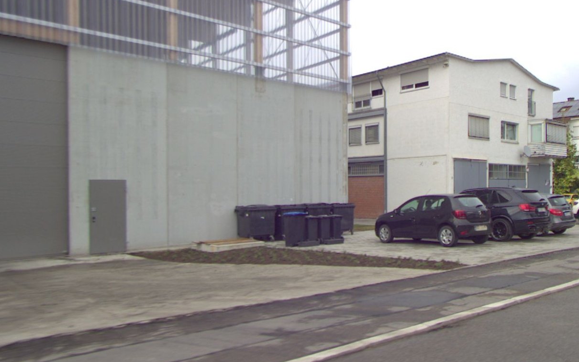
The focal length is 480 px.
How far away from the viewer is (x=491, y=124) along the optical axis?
30.0 meters

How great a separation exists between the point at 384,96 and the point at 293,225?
62.2ft

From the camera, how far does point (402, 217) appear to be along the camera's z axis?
576 inches

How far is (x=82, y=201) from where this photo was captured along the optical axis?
581 inches

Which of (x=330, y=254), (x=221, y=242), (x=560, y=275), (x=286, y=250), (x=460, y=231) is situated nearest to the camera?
(x=560, y=275)

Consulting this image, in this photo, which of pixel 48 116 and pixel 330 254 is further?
pixel 48 116

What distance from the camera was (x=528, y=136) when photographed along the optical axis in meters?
33.1

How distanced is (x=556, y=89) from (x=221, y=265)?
3398 centimetres

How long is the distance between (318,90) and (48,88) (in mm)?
9831

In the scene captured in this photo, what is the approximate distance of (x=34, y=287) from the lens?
10135 millimetres

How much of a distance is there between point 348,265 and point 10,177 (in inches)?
391

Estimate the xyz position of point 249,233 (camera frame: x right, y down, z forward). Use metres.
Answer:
(-1.36, 1.77, 16.85)

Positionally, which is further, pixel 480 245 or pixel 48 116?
pixel 48 116

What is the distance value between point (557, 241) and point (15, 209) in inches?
610

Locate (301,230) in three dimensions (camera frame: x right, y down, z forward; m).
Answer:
(0.41, 1.52, 15.20)

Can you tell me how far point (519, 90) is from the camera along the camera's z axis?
1271 inches

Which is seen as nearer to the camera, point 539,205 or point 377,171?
point 539,205

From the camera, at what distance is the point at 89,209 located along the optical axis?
48.8 feet

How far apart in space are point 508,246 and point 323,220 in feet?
19.4

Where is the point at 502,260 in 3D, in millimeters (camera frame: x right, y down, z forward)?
(4564, 1640, 9723)

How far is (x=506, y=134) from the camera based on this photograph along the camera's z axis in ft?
104

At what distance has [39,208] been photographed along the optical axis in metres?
14.4

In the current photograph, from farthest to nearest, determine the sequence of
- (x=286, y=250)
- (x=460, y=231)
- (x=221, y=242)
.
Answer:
(x=221, y=242) > (x=286, y=250) > (x=460, y=231)
